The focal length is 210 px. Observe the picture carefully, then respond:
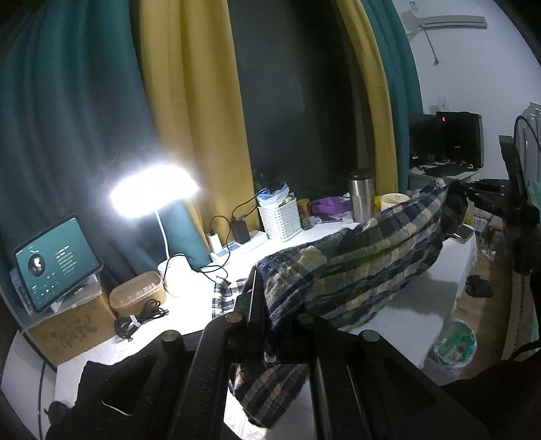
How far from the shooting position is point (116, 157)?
0.376 m

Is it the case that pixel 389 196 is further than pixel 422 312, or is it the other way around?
pixel 389 196

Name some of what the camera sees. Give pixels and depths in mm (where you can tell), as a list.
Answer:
- tablet (56, 261)
- lit desk lamp (154, 193): 379 mm
- white table (399, 322): 288 mm
- plaid pants (365, 257)
- phone (463, 232)

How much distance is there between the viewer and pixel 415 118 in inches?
42.04

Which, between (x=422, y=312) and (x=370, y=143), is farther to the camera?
(x=370, y=143)

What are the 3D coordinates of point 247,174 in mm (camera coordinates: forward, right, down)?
(614, -65, -151)

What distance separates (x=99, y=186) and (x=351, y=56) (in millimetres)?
1108

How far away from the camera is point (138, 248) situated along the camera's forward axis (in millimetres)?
491

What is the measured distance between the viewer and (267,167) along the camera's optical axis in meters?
0.733

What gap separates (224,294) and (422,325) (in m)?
0.422

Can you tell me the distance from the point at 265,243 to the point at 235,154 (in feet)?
0.982

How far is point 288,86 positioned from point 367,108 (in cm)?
37.8

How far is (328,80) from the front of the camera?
780 millimetres

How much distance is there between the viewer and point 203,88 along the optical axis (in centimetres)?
46.3

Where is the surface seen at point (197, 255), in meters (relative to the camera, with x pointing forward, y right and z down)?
(0.588, -0.213, 0.091)

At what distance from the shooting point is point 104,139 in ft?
1.164

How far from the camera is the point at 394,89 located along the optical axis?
0.733 metres

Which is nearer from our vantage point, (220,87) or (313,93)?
(220,87)
